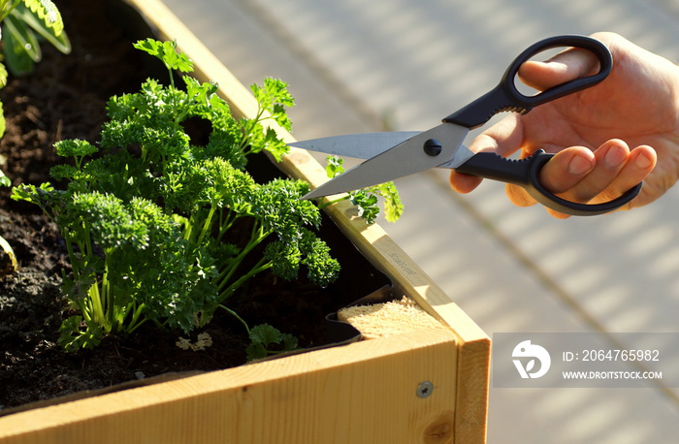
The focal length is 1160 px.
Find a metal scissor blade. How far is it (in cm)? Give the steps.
Pixel: (398, 160)
Opposite edges: (303, 197), (468, 131)
Size in pixels = √((468 − 303)² + (197 − 131)²) = 178 px
True size ≈ 10.8 cm
Depth = focal length × true size ÷ size in pixels = 1160 × 10.8 ÷ 178 = 70.4 cm
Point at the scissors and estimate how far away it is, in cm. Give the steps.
Pixel: (453, 137)
Opposite edges: (305, 198), (610, 70)
Size in pixels = √((610 − 305)² + (198 − 70)²) = 331 px
True size ≈ 20.3 cm
Depth = focal length × true size ÷ size in pixels = 1160 × 20.3 ÷ 331 = 71.1 cm
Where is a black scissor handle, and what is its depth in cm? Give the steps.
Pixel: (533, 182)
Opposite edges: (468, 159), (622, 206)
Size in pixels = √((622 − 468)² + (206 − 159)²) = 161 px
True size ≈ 9.7 cm
Depth = focal length × true size ÷ size in pixels = 1160 × 9.7 ÷ 161 = 69.9 cm
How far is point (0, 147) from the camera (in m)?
0.90
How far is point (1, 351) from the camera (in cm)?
71.1
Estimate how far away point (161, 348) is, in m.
0.72
